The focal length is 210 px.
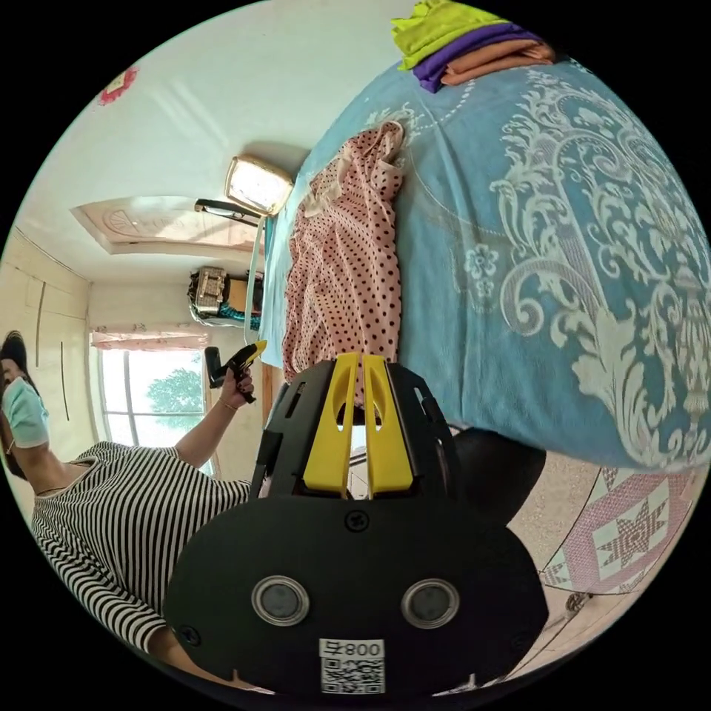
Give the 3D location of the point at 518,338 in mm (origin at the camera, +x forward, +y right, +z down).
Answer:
(141, 133, -18)

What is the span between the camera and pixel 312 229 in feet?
1.701

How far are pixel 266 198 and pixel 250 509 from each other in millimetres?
1376

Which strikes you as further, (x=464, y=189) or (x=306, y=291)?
(x=306, y=291)

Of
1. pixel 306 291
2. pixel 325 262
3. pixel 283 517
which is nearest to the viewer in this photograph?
pixel 283 517

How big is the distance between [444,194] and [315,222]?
42.3cm

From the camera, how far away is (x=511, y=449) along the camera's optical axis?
151 mm

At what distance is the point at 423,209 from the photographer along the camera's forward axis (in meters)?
0.224

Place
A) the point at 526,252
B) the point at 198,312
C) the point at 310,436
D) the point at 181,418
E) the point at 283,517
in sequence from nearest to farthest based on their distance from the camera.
1. the point at 283,517
2. the point at 310,436
3. the point at 526,252
4. the point at 198,312
5. the point at 181,418

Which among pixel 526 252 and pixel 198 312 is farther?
pixel 198 312

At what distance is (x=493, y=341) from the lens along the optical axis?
0.159 meters

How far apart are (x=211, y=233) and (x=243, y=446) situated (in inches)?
121.98

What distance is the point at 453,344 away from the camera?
19.3cm

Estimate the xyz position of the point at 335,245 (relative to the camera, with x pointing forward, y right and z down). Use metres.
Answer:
(0.422, -0.051, -0.259)

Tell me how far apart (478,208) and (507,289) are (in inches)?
3.95

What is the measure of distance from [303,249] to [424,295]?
1.640ft

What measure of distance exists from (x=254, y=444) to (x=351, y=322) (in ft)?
11.758

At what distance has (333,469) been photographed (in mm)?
63

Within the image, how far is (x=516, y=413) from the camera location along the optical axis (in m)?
0.140

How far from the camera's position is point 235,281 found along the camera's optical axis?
2.197 m

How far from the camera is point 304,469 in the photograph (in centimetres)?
6.2

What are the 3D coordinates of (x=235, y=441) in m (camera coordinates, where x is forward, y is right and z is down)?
(2.899, -2.018, 1.325)

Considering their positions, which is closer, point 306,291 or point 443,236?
point 443,236
